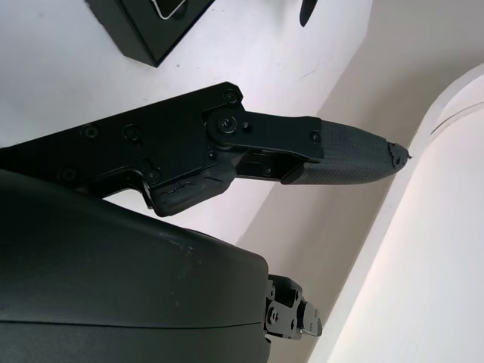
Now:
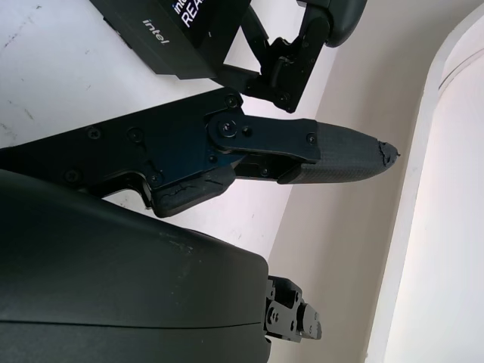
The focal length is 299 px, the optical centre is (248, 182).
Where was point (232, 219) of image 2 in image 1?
[193, 219]
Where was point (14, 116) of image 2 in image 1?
out of view
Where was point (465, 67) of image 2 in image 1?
[462, 117]
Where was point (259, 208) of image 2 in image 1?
[226, 212]
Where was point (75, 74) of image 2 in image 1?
[22, 36]
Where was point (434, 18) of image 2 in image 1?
[444, 62]
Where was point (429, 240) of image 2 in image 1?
[390, 278]
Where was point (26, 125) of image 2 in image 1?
out of view
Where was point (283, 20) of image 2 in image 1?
[289, 30]
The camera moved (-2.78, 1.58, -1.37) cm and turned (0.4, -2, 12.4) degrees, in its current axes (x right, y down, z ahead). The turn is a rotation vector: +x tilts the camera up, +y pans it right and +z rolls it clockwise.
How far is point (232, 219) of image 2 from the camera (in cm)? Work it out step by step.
In image 1: (193, 219)
Lens distortion: small
With the camera's turn undone = (193, 219) rotated by (-0.4, 2, -12.4) degrees = (213, 231)
Shift in x = 213 − 232 = -19 px
Pixels from centre = 213 − 248 = -35 px
Depth = (focal length × move right − pixels from centre × move ahead) / shift = (299 × (-2.78) − (-35) × (-1.37)) / (-19) = (-831.22 − 47.95) / (-19) = -879.17 / (-19) = 46.3 cm
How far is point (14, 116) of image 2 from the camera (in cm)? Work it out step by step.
In image 1: out of view, so can't triangulate
Depth by eye ≈ 16.5 cm
